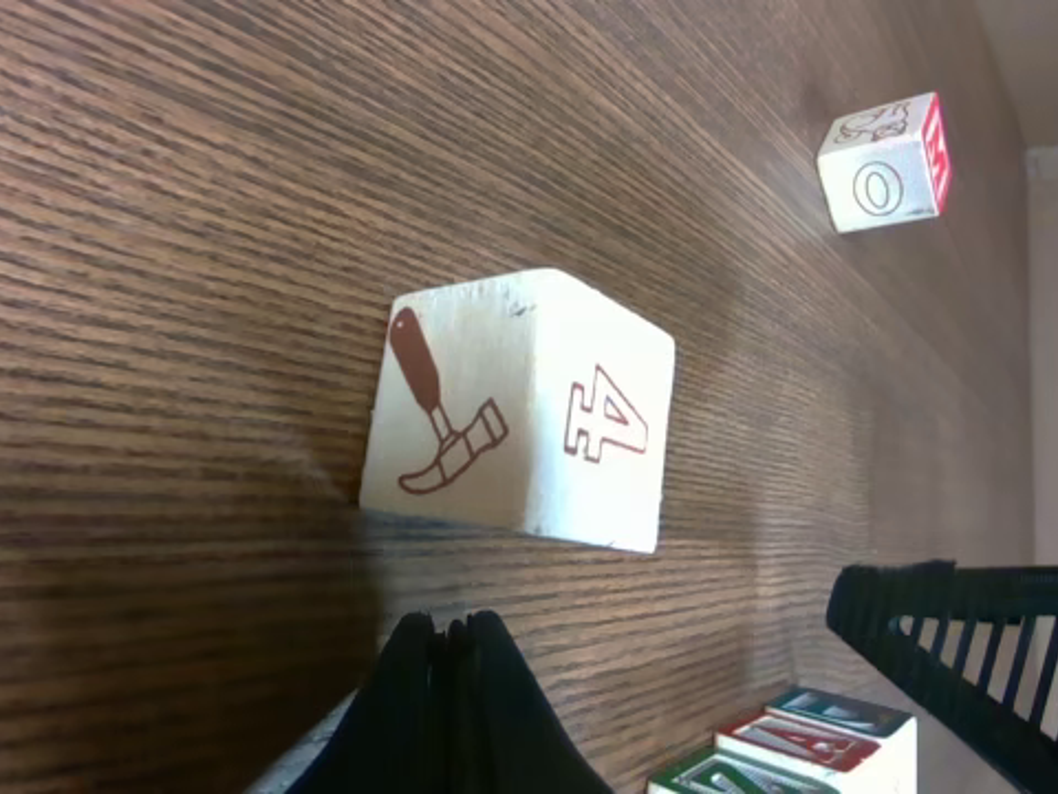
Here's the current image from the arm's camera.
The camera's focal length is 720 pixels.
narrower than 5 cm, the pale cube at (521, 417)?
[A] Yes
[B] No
A
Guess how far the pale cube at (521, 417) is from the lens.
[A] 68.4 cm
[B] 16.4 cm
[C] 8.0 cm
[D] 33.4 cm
C
